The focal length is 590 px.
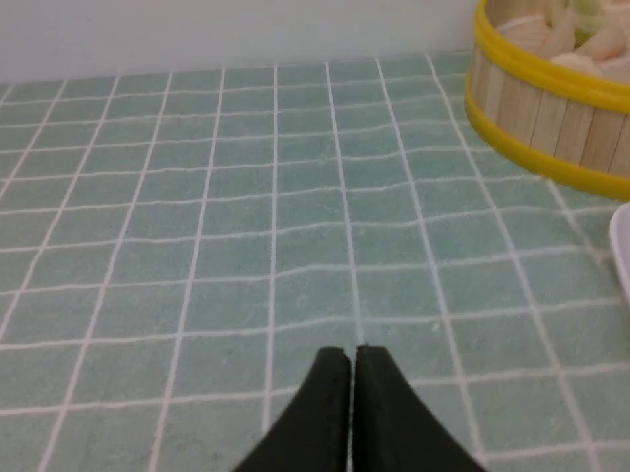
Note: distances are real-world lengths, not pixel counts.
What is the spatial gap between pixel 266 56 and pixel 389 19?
116 mm

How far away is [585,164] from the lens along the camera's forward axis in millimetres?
382

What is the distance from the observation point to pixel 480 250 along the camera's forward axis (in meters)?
0.351

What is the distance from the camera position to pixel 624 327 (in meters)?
0.302

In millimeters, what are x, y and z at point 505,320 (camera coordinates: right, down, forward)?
(101, 45, 310)

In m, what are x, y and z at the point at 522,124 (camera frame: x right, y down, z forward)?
(0.143, -0.077, 0.405)

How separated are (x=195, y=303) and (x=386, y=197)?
145mm

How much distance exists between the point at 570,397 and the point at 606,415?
0.054 ft

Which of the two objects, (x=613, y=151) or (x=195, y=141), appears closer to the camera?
(x=613, y=151)

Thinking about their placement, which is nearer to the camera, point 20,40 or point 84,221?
point 84,221

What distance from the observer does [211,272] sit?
1.149 feet

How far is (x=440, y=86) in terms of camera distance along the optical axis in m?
0.510

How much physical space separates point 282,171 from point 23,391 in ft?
0.708

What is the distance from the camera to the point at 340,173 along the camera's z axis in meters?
0.420

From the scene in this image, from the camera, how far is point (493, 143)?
1.418ft

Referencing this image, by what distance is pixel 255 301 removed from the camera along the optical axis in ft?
1.084
